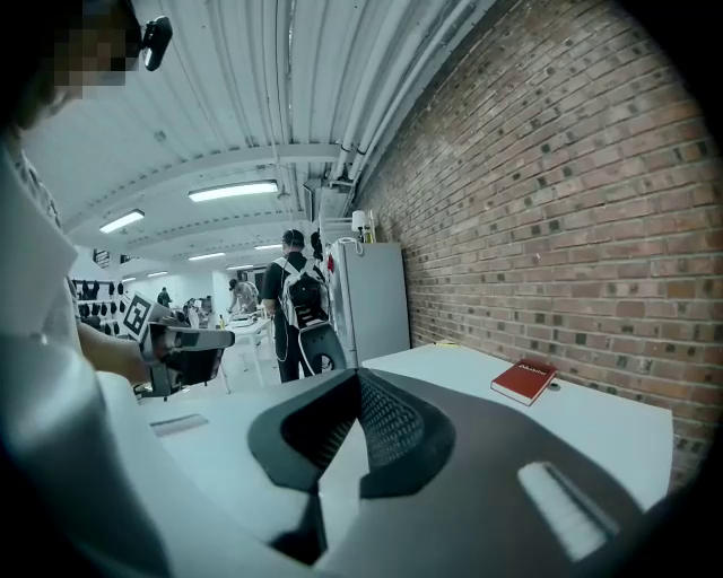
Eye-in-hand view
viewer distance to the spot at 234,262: 3.64 metres
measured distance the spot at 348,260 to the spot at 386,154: 1.24 metres
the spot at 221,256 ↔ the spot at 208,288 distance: 0.88 metres
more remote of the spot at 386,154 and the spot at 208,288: the spot at 208,288
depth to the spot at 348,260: 1.28 metres
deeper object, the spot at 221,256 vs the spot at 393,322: the spot at 221,256
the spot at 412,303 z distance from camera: 1.47 metres
